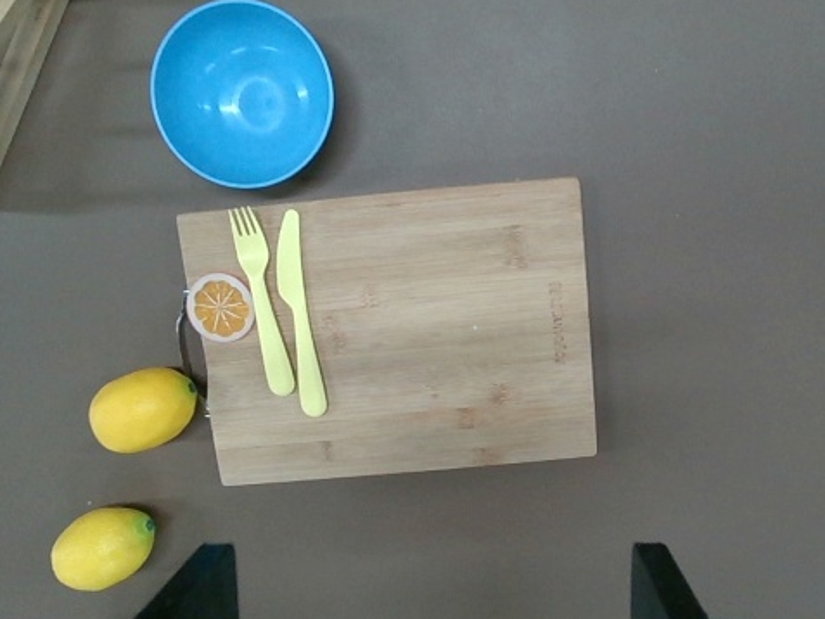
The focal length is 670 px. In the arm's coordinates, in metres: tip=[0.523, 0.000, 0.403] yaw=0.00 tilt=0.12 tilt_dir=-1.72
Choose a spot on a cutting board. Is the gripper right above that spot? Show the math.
Cutting board: at (447, 293)
Where the gripper would land: (473, 282)
Offset right in the picture ~ -0.022 m
Offset up in the picture ~ -0.008 m
Picture right, in the arm's axes = (cos(yaw), sin(yaw)) = (cos(0.00), sin(0.00)) = (1.000, 0.000)
Picture up, in the arm's axes = (-sin(yaw), cos(yaw)) = (0.000, 1.000)
Move = offset right * picture right + offset up * picture up = -0.022 * (1.000, 0.000) + (-0.008) * (0.000, 1.000) = (-0.022, -0.008) m
New position = tip + move = (0.523, 0.000) + (-0.022, -0.008) = (0.501, -0.008) m
Distance to move = sqrt((-0.022)**2 + (-0.008)**2) = 0.023 m
Lined up (within 0.02 m)? 0.023 >= 0.02, so no
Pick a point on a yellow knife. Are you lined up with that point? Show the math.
Yellow knife: at (289, 253)
Where the gripper would land: (473, 282)
Offset right in the picture ~ -0.150 m
Offset up in the picture ~ 0.027 m
Picture right, in the arm's axes = (cos(yaw), sin(yaw)) = (cos(0.00), sin(0.00)) = (1.000, 0.000)
Picture up, in the arm's axes = (-sin(yaw), cos(yaw)) = (0.000, 1.000)
Move = offset right * picture right + offset up * picture up = -0.150 * (1.000, 0.000) + 0.027 * (0.000, 1.000) = (-0.150, 0.027) m
New position = tip + move = (0.523, 0.000) + (-0.150, 0.027) = (0.373, 0.027) m
Distance to move = sqrt((-0.150)**2 + 0.027**2) = 0.152 m
Lined up (within 0.02 m)? 0.152 >= 0.02, so no
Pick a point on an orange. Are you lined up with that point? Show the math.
Orange: at (220, 301)
Where the gripper would land: (473, 282)
Offset right in the picture ~ -0.210 m
Offset up in the picture ~ -0.012 m
Picture right, in the arm's axes = (cos(yaw), sin(yaw)) = (cos(0.00), sin(0.00)) = (1.000, 0.000)
Picture up, in the arm's axes = (-sin(yaw), cos(yaw)) = (0.000, 1.000)
Move = offset right * picture right + offset up * picture up = -0.210 * (1.000, 0.000) + (-0.012) * (0.000, 1.000) = (-0.210, -0.012) m
New position = tip + move = (0.523, 0.000) + (-0.210, -0.012) = (0.313, -0.012) m
Distance to move = sqrt((-0.210)**2 + (-0.012)**2) = 0.210 m
Lined up (within 0.02 m)? 0.210 >= 0.02, so no
